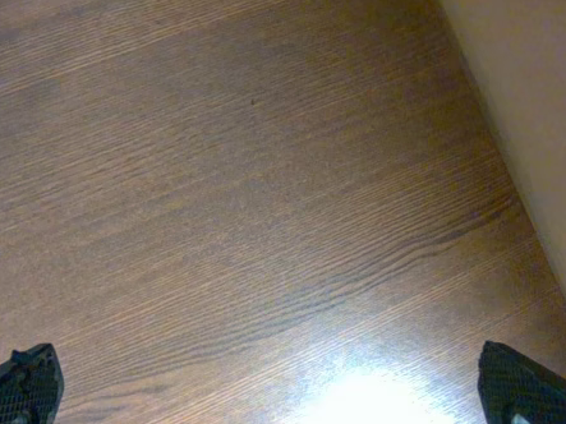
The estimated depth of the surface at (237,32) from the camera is 37.4 cm.
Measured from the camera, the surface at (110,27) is 35.2 cm away.
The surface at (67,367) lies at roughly 31.7 cm from the camera.
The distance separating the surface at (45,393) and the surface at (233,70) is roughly 32.9 cm.
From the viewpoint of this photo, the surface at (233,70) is 37.0 cm away.
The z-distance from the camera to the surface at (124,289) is 33.2 cm.
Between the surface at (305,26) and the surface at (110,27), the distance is 17.5 cm.
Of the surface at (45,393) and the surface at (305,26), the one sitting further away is the surface at (305,26).
